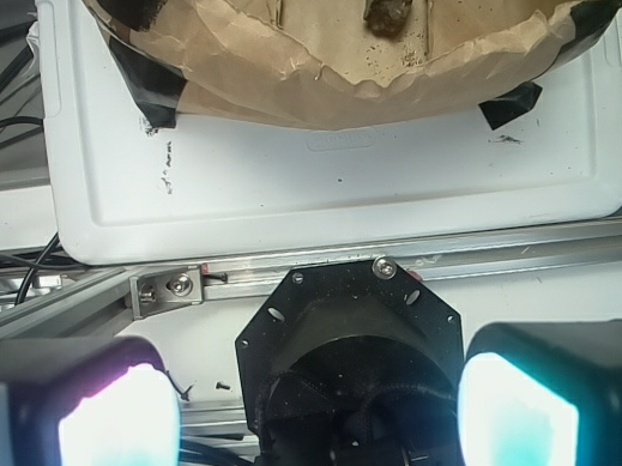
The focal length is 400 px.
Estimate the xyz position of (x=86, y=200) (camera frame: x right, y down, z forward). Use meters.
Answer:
(-0.150, -0.021, 0.258)

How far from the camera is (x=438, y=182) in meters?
0.261

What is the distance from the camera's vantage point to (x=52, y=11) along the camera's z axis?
0.828ft

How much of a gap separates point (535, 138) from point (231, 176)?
20.4cm

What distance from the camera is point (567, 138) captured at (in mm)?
259

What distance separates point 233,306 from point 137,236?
0.079 metres

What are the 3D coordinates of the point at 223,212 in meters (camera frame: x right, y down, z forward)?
(-0.058, -0.013, 0.262)

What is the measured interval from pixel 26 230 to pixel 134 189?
0.095 metres

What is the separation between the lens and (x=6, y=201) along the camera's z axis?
276 mm

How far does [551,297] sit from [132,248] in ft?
0.933

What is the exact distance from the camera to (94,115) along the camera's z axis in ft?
0.854

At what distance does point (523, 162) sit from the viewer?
260 millimetres

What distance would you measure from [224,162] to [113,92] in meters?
0.092

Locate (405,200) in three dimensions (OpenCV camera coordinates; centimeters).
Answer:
(6.2, -2.1, 26.1)

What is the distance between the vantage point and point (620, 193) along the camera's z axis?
25.7 centimetres

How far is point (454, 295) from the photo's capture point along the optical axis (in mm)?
264

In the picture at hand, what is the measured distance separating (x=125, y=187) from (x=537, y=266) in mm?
282

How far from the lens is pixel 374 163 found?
0.261 meters
